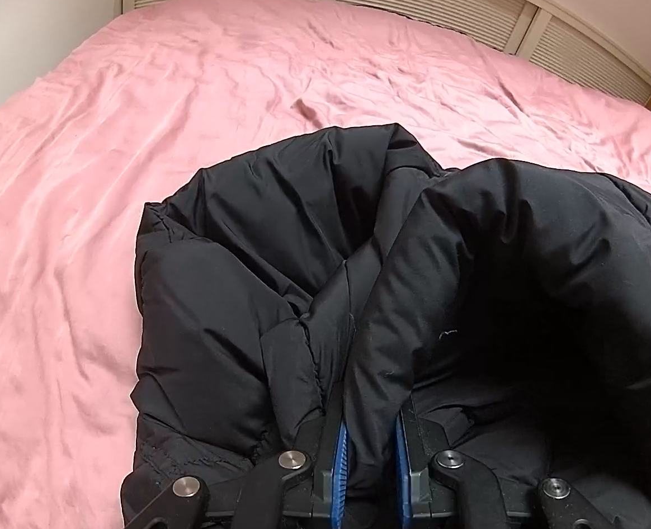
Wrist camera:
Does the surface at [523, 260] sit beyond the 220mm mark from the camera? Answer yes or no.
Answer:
No.
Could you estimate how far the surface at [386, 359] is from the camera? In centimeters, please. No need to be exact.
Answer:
10cm.
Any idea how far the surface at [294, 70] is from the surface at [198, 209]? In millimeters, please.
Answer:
360mm.
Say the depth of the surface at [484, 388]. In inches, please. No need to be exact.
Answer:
5in.
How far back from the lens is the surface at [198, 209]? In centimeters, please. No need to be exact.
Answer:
18cm.
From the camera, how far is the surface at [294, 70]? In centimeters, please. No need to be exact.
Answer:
44cm.
